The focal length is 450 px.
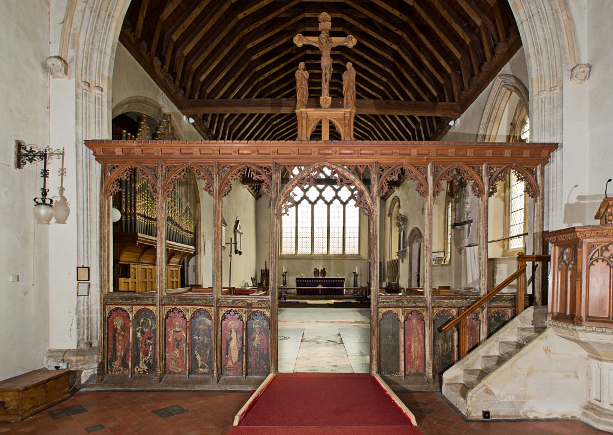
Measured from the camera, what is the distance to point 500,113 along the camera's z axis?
27.7ft

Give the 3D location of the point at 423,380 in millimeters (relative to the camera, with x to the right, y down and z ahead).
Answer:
(1319, 1838, 5094)

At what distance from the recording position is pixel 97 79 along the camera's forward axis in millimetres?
5418

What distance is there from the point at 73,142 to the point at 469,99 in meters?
7.47

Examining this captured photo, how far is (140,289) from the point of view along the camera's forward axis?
7.89 meters

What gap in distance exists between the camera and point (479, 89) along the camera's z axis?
8.74m

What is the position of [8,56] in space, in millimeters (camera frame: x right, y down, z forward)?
(-3012, -1622, 4562)

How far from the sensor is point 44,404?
436 centimetres

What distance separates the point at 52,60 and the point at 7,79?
0.72 m

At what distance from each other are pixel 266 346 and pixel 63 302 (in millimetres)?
2383

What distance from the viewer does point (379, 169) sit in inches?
207

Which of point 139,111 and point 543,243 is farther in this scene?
point 139,111

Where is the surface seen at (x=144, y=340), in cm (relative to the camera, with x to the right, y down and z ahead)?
(-186, 141, 520)

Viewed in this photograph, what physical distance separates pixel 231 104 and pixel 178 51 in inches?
65.6

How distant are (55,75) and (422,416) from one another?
5.39 metres

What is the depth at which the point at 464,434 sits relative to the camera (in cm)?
375

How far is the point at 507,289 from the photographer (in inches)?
309

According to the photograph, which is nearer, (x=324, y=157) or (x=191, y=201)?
(x=324, y=157)

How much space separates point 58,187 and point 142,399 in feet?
8.34

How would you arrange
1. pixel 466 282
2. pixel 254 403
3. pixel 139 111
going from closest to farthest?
pixel 254 403, pixel 139 111, pixel 466 282

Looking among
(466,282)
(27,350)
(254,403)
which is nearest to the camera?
(254,403)

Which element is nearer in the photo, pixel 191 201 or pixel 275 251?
pixel 275 251

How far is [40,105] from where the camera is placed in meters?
5.08
